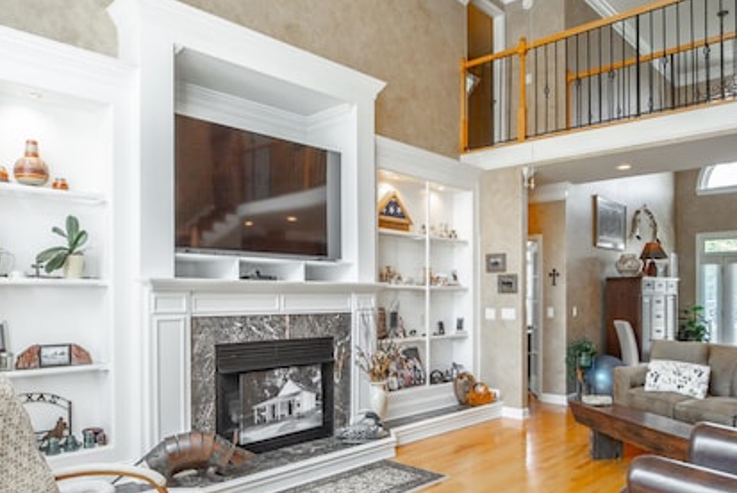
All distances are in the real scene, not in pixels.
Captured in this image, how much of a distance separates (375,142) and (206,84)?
1.70 meters

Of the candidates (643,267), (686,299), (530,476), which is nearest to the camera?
(530,476)

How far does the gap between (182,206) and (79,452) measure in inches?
70.0

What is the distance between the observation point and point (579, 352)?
7.25 metres

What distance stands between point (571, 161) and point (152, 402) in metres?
4.84

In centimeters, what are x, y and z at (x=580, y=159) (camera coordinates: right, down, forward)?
(224, -89, 620)

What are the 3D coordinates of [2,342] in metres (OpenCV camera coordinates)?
(-2.26, 0.59, 3.46)

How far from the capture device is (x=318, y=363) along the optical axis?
4.87 metres

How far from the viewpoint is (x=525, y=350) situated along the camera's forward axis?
6423mm

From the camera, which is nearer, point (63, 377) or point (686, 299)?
point (63, 377)

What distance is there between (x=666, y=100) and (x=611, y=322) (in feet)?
17.2

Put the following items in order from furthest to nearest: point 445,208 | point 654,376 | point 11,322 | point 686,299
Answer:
point 686,299 → point 445,208 → point 654,376 → point 11,322

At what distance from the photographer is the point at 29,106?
3.76m

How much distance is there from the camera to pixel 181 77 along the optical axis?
4.53m

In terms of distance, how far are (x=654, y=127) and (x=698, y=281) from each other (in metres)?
6.55

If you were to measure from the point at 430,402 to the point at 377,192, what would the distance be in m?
2.33

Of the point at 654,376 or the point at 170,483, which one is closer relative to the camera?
the point at 170,483

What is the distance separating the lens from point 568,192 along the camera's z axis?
751cm

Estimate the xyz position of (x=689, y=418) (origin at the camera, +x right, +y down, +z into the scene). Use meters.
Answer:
(2.65, 1.43, 4.68)

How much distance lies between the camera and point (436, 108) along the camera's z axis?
6739 mm

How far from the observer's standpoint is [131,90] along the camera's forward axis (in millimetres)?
3937

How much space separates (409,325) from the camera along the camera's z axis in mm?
6382

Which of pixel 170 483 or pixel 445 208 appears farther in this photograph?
pixel 445 208
